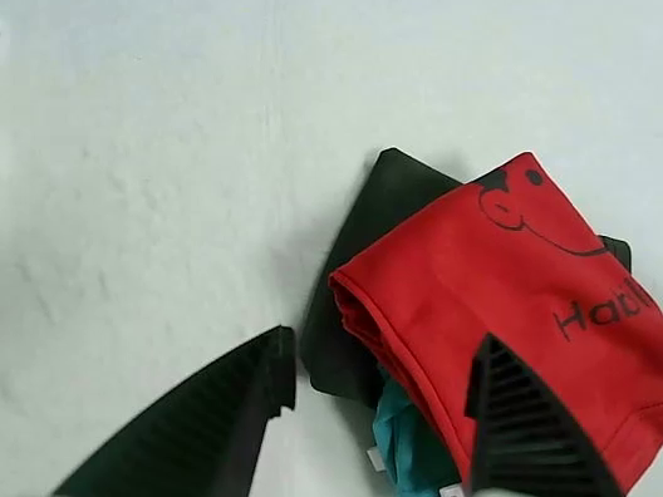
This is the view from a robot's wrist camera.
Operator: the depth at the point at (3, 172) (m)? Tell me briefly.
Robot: Roughly 0.308 m from the viewpoint.
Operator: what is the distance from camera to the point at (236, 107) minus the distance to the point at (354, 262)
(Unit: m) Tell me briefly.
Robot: It's 0.067 m deeper.
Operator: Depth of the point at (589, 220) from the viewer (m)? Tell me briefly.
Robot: It's roughly 0.368 m from the lens.
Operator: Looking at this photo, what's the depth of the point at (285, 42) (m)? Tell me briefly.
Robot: I'd say 0.356 m.
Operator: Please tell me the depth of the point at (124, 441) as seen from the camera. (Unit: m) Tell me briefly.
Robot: It's about 0.094 m away.
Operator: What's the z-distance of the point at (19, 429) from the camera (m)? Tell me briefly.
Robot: That's 0.282 m.
